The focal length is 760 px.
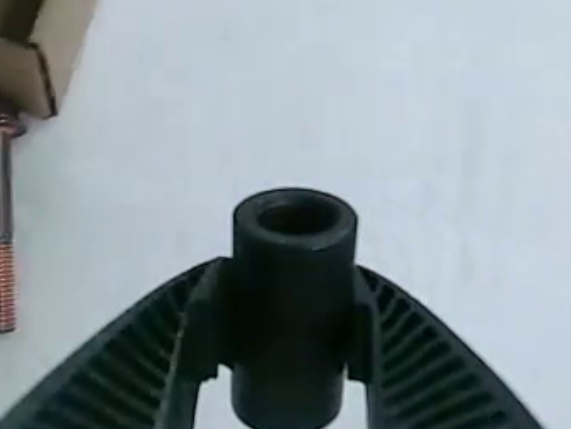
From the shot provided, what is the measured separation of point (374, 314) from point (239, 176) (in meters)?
0.157

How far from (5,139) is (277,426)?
15.9cm

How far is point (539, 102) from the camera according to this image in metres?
0.302

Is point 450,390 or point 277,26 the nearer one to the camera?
point 450,390

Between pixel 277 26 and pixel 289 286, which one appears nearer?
pixel 289 286

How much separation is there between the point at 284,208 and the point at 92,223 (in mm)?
139

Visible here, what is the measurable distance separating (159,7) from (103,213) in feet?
0.268

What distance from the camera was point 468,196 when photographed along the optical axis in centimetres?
28.7

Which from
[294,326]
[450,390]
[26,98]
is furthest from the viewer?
[26,98]

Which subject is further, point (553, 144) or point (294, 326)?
point (553, 144)

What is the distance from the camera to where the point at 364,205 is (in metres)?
0.279

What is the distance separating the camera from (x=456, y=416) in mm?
96

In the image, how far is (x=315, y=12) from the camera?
29.5cm

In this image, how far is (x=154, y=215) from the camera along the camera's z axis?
265 millimetres

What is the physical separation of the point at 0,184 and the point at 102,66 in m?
0.056

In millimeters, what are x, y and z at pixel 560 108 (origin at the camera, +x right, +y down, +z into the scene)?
(111, -43, 303)

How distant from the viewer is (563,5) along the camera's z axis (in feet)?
1.034

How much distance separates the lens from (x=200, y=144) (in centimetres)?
27.4

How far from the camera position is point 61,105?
269 mm

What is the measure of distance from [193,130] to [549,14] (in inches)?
6.25

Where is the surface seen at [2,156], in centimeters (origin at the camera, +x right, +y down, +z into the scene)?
(-9.2, -1.9, 25.3)

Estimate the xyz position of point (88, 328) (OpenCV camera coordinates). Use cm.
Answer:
(-6.4, 3.7, 25.3)

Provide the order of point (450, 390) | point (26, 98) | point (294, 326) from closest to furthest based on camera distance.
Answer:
point (450, 390)
point (294, 326)
point (26, 98)
